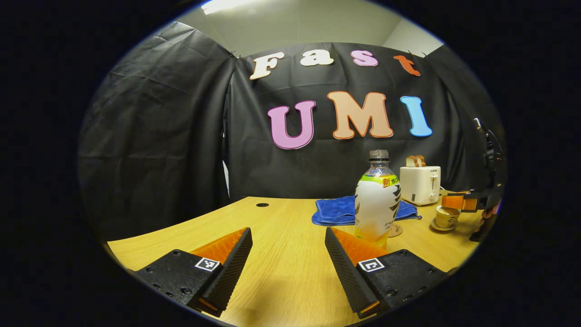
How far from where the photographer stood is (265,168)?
837 millimetres

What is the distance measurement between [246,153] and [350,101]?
70.6cm

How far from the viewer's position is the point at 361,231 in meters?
0.163

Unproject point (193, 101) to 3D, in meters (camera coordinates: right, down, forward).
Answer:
(-0.565, -0.418, 0.616)

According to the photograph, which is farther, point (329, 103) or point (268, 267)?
point (329, 103)

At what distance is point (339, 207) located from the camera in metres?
0.437

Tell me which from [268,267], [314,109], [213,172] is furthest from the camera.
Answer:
[314,109]

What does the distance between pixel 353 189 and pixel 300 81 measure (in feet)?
2.744

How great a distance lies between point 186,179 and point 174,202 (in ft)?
0.501

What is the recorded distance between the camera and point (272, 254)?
0.226 m

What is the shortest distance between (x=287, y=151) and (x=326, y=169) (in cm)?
24.8

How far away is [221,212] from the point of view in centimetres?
46.8

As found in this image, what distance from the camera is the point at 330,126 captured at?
76.5cm

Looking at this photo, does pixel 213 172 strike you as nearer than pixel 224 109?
Yes

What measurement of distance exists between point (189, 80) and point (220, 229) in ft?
3.042

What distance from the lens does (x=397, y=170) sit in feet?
2.261

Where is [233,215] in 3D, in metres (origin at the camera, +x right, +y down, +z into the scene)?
(-0.195, 0.194, 0.437)

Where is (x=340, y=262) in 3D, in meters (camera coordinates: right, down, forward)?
(0.038, 0.084, 0.084)

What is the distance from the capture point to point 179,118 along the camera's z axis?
552 mm

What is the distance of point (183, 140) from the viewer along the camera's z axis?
1.897 feet

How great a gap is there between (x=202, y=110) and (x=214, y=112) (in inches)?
3.25

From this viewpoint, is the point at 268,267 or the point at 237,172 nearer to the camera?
the point at 268,267

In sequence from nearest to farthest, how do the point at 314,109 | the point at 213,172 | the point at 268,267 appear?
1. the point at 268,267
2. the point at 213,172
3. the point at 314,109
